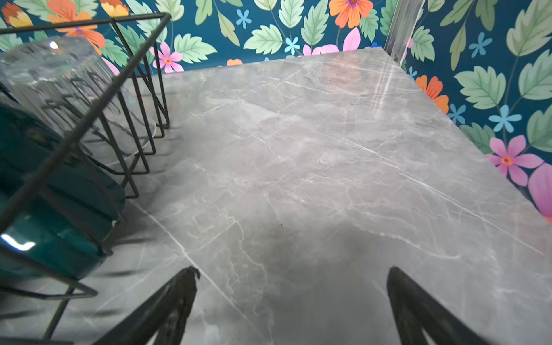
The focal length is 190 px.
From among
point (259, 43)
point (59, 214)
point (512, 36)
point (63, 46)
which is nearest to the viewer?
point (59, 214)

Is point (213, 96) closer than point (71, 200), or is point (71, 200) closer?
point (71, 200)

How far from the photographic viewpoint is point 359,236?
17.2cm

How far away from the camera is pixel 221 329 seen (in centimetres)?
13.8

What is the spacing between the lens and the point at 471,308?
0.138 meters

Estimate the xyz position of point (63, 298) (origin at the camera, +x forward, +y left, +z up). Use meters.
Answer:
(0.135, 0.157, -0.085)

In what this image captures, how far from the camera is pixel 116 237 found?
0.594 ft

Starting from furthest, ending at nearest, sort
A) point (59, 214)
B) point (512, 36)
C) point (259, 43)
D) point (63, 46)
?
point (259, 43) → point (512, 36) → point (63, 46) → point (59, 214)

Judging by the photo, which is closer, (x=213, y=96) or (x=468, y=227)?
(x=468, y=227)

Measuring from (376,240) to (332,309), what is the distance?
0.064 meters

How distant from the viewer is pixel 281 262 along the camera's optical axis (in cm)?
16.2

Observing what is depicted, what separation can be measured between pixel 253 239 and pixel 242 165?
0.276ft

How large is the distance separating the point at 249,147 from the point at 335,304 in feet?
0.572

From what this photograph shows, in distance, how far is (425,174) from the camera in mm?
207

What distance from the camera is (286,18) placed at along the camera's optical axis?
0.368 m

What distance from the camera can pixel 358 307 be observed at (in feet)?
0.464

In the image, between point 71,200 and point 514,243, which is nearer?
point 71,200

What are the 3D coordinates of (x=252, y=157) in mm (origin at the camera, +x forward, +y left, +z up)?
(232, 44, 10)

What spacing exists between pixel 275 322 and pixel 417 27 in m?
0.499

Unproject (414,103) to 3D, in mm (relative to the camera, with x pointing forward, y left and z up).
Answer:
(281, -180, 86)

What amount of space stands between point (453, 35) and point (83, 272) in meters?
0.504

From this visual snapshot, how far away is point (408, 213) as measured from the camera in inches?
7.17

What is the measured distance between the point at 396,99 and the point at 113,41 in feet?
1.666
